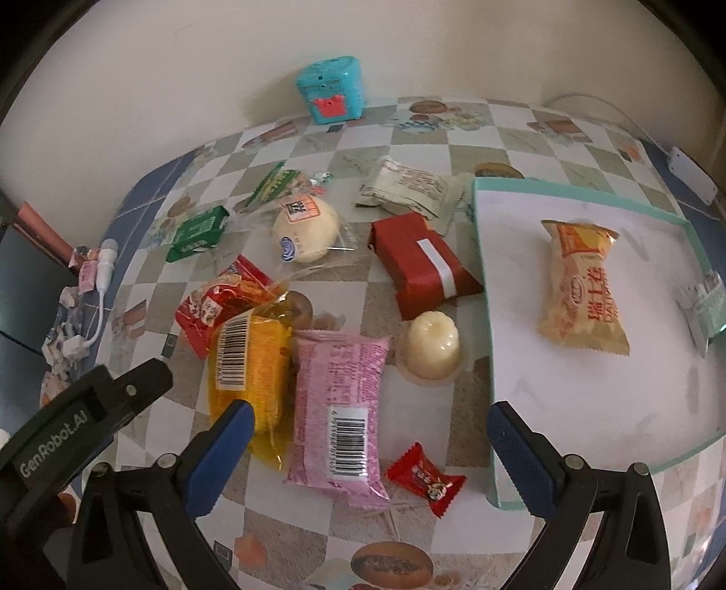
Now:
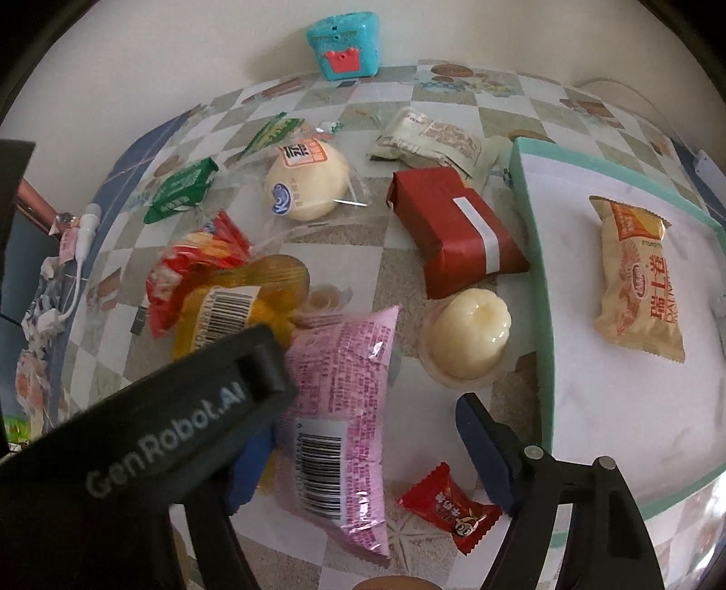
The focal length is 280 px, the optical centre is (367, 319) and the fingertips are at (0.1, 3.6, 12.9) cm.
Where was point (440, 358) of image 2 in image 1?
[411, 364]
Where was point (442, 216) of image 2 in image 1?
[408, 257]
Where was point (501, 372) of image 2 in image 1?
[460, 372]
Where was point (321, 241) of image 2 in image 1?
[320, 279]
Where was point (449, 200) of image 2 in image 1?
[414, 243]
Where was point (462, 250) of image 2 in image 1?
[422, 283]
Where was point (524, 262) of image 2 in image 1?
[477, 285]
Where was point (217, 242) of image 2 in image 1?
[247, 282]
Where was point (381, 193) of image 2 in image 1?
[364, 238]
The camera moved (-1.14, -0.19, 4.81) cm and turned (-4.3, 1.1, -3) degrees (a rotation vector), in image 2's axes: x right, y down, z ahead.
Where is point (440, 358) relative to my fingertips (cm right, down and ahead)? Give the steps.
In image 1: (411, 364)
Lens distortion: small
Without the rotation = (411, 364) rotated by (4.3, -1.1, 3) degrees = (403, 345)
Disparity in x = 403 - 440 = -37 px
Pixels from centre = 403 - 367 = 36 px
Depth = (focal length * move right - pixels from centre * move ahead) / disparity = (280 * (-1.14) - 36 * 4.81) / (-37) = (-319.2 - 173.16) / (-37) = -492.36 / (-37) = 13.3 cm
Right of the camera = (x - centre x) * depth / focal length = (440 - 367) * 13.3 / 280 = 3.5 cm
Down from the camera = (y - centre y) * depth / focal length = (358 - 319) * 13.3 / 280 = 1.9 cm
Offset = (right, down, depth) - fingertips = (3.5, 1.9, 13.3) - (0.1, 3.6, 12.9) = (3.4, -1.7, 0.4) cm
Is that point where the fingertips would close? maybe
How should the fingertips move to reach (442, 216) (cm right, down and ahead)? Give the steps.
In image 1: (408, 257)
Lens distortion: too large to triangulate
Depth ≈ 12.8 cm
Right of the camera ≈ 3.7 cm
Down from the camera ≈ -5.1 cm
Offset = (right, down, depth) - fingertips = (3.7, -5.1, 12.8) - (0.1, 3.6, 12.9) = (3.6, -8.7, -0.1) cm
Is that point where the fingertips would close? no
